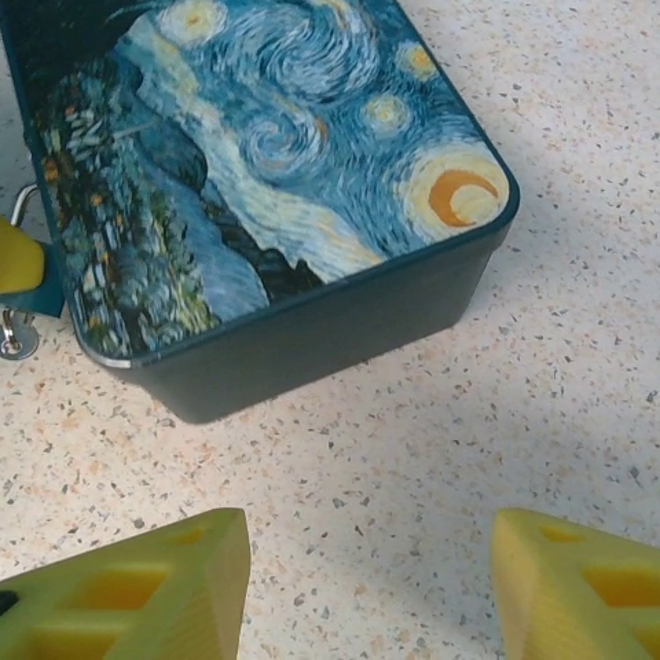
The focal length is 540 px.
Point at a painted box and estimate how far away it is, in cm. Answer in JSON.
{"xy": [279, 200], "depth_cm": 15.4}
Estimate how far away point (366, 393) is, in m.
0.21
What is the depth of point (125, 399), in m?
0.21
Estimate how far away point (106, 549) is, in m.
0.07
